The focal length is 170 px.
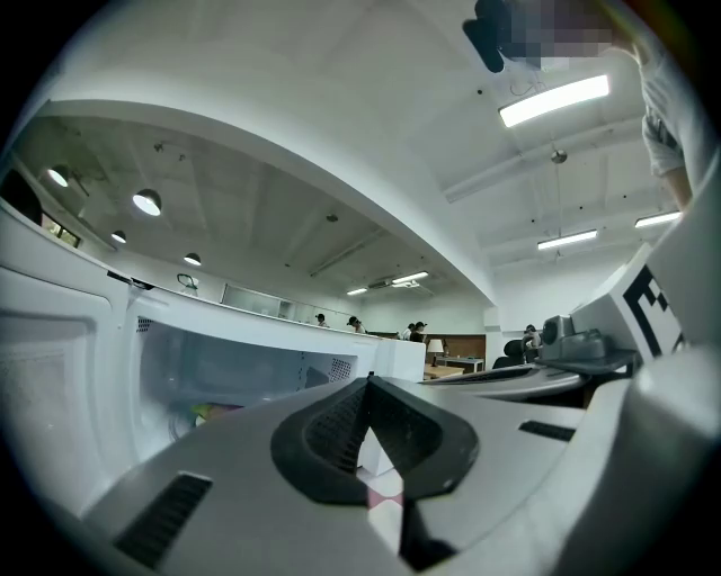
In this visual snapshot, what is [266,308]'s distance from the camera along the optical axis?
15.858 ft

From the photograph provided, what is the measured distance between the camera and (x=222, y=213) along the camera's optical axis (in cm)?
295.6

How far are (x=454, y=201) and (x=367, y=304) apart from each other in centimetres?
404.5

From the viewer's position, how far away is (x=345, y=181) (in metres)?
1.227

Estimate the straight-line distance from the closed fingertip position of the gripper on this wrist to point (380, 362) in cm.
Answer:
16.9

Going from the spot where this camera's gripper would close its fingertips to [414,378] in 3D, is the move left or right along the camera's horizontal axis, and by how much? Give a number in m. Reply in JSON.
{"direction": "right", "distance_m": 0.082}

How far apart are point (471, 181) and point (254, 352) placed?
3.138m

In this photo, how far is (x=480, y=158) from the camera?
1.770 metres

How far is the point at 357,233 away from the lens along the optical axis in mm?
3493

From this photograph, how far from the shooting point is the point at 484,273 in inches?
129.52

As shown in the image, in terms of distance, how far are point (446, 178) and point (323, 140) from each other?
2.061m

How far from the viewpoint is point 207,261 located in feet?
12.172

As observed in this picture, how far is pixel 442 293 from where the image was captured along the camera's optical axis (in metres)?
4.925

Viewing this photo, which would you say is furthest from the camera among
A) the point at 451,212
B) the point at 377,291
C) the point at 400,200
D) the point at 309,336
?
the point at 377,291

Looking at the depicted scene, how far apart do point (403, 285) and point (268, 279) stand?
4.082 metres

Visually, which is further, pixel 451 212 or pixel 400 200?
pixel 451 212

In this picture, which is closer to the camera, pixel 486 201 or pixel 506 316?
pixel 486 201

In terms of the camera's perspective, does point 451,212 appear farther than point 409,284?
No

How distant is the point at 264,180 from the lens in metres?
2.274

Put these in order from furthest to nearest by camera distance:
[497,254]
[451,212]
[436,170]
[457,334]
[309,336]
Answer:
[457,334] > [497,254] > [451,212] > [436,170] > [309,336]

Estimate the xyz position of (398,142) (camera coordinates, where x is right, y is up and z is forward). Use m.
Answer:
(0.472, 2.016, 1.820)

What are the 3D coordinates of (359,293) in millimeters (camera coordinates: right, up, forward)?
(-106, -46, 5777)

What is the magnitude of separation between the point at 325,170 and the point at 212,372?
1393 mm

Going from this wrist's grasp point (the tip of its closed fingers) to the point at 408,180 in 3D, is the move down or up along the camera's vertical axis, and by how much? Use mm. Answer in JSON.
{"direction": "up", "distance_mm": 1446}

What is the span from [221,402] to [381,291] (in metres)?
5.565

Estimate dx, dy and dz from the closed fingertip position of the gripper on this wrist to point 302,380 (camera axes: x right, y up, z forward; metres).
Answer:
(-0.158, -0.169, 0.271)

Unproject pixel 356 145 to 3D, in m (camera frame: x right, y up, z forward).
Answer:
(-0.065, 1.478, 1.398)
